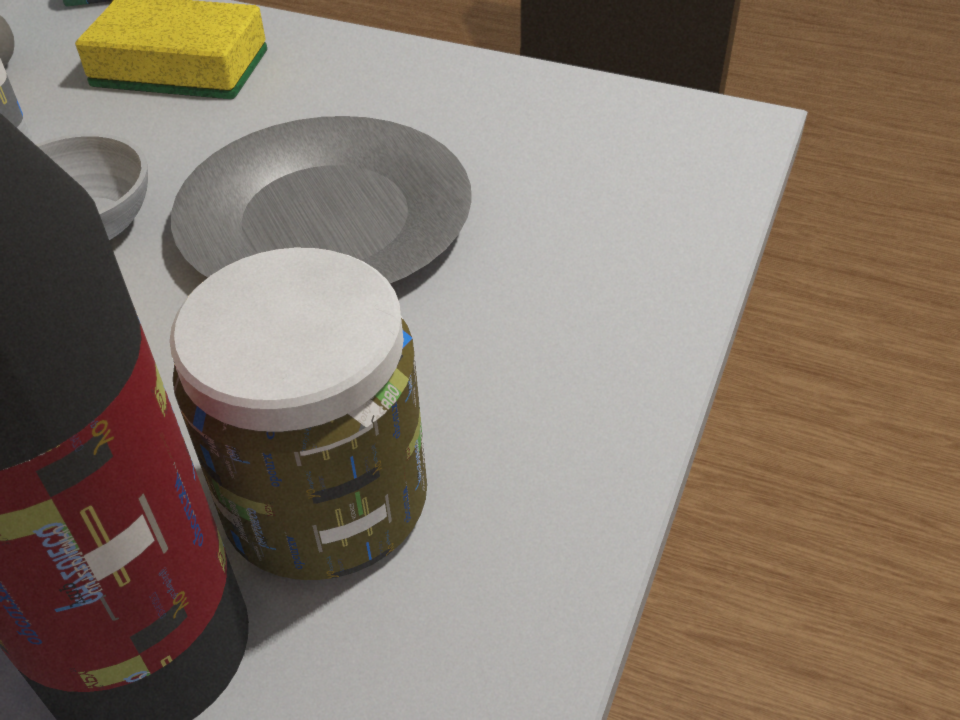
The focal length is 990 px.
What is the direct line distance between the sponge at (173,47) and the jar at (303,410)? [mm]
382

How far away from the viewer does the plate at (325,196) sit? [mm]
544

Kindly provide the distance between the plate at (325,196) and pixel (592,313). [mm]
167

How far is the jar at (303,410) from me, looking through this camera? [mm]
311

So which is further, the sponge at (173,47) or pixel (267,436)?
sponge at (173,47)

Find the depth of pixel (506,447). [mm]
425

